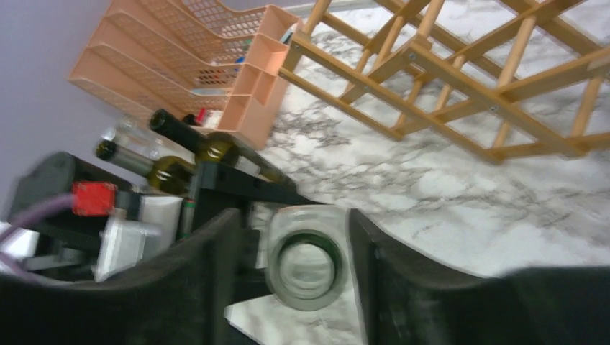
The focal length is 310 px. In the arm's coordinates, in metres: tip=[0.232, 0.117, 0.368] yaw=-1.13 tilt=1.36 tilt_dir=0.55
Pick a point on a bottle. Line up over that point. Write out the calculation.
Bottle: pixel (216, 146)
Going straight down, the gripper lands at: (422, 289)
Gap right in the picture: about -0.207 m
Gap up in the picture: about 0.176 m
Picture right, in the arm's axes = (cos(yaw), sin(yaw)) = (cos(-1.13), sin(-1.13)) = (0.427, -0.904)
Picture up, in the arm's axes = (-sin(yaw), cos(yaw)) = (0.904, 0.427)
Move = gap right * picture right + gap up * picture up = -0.207 * (0.427, -0.904) + 0.176 * (0.904, 0.427) = (0.071, 0.262) m
Target = tip + move = (0.232, 0.117) + (0.071, 0.262) = (0.303, 0.379) m
Distance to move = sqrt(0.071^2 + 0.262^2) = 0.271 m
Lined up before the move (within 0.02 m)? 0.271 >= 0.02, so no
